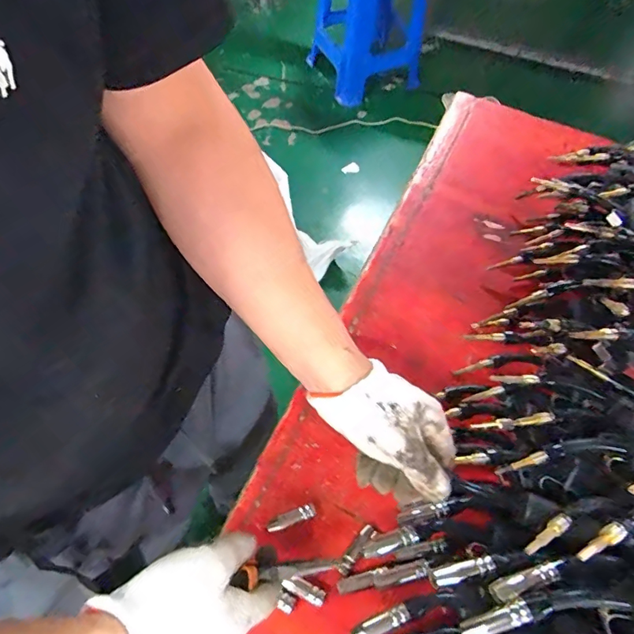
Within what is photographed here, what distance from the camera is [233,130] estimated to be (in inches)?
13.18

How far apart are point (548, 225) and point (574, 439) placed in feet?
1.130

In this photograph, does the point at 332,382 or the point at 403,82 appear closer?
the point at 332,382

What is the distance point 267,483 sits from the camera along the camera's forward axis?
513mm

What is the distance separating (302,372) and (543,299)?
1.138 ft

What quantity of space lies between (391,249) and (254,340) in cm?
27.2

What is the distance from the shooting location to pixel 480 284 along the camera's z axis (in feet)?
2.144

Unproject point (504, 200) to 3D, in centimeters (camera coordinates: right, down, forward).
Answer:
(30.1, -18.7, 73.8)

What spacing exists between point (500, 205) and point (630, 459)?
441 millimetres

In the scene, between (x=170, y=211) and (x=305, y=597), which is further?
(x=305, y=597)

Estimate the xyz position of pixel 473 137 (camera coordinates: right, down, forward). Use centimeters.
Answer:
(27.2, -31.2, 80.0)

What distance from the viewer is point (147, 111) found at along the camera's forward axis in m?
0.310

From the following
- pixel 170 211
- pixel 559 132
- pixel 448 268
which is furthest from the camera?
pixel 559 132

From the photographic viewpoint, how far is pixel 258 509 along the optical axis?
0.497 metres

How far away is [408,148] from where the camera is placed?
1.746m

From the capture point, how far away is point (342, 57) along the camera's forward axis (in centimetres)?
196.4

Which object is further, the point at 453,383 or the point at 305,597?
the point at 453,383

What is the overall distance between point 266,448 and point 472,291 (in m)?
0.357

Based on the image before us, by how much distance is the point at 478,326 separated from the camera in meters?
0.620

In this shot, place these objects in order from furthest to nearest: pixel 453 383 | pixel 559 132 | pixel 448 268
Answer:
pixel 559 132 → pixel 448 268 → pixel 453 383

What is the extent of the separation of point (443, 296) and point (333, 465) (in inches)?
11.47

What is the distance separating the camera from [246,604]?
1.155 feet

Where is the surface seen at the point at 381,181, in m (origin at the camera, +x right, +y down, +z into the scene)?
(0.258, -0.538, 1.826)
